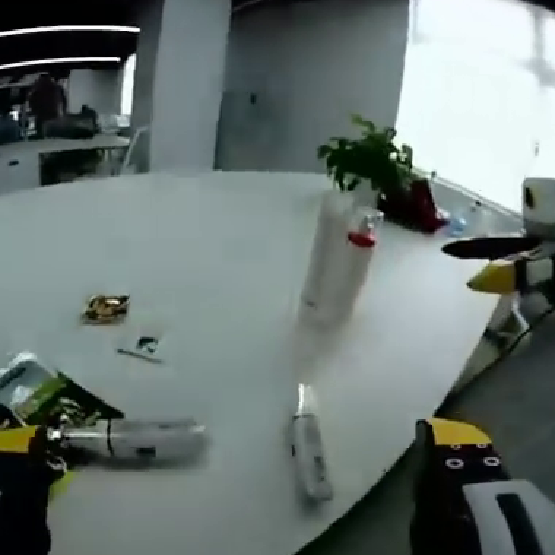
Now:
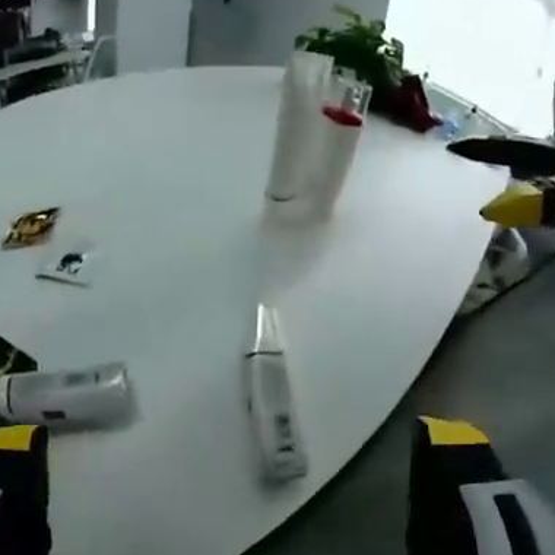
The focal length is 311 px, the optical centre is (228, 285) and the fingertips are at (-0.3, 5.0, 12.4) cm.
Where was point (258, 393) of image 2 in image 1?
[302, 443]
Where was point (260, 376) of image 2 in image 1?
[303, 431]
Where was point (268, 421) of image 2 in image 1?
[308, 461]
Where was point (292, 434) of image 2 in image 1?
[324, 469]
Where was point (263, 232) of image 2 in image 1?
[299, 330]
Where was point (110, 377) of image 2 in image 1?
[194, 426]
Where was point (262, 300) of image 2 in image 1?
[301, 380]
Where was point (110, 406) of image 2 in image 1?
[191, 448]
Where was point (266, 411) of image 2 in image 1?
[307, 454]
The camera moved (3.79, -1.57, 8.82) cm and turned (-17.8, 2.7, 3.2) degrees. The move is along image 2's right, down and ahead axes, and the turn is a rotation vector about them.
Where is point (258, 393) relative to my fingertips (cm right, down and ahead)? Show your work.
Match in image 1: (302, 443)
Lens distortion: too large to triangulate
Depth ≈ 18.2 cm
Right of the camera ≈ 1.9 cm
Down from the camera ≈ 6.7 cm
Offset = (right, down, depth) - fingertips = (1.9, 6.7, 18.2) - (-0.3, 5.0, 12.4) = (2.2, 1.7, 5.8) cm
Between the fingers? no
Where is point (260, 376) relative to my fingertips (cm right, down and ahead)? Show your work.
Match in image 1: (303, 431)
Lens distortion: too large to triangulate
Depth ≈ 18.8 cm
Right of the camera ≈ 2.0 cm
Down from the camera ≈ 5.7 cm
Offset = (right, down, depth) - fingertips = (2.0, 5.7, 18.8) - (-0.3, 5.0, 12.4) = (2.3, 0.7, 6.4) cm
Between the fingers? no
